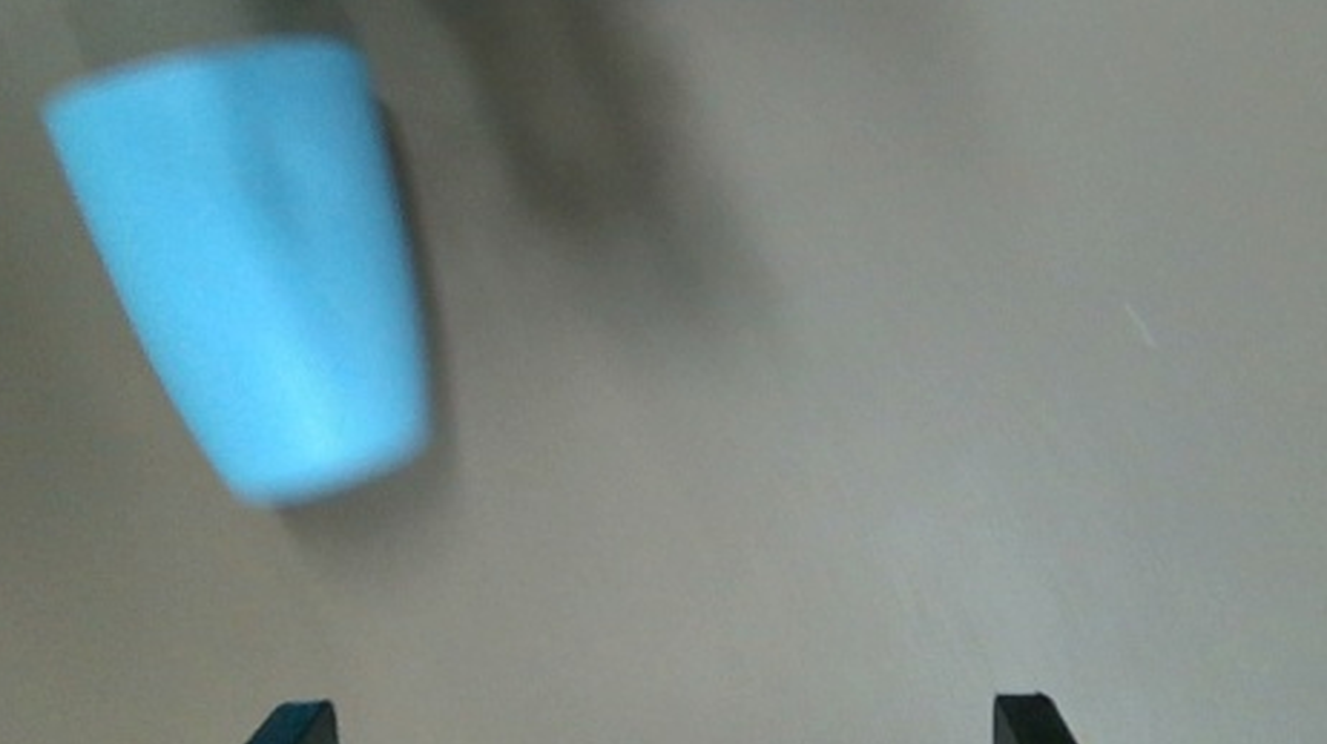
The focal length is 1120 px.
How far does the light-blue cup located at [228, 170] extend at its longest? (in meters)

0.107 m

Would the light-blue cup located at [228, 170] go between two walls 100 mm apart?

yes

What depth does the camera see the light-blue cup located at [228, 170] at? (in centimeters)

25.1 cm

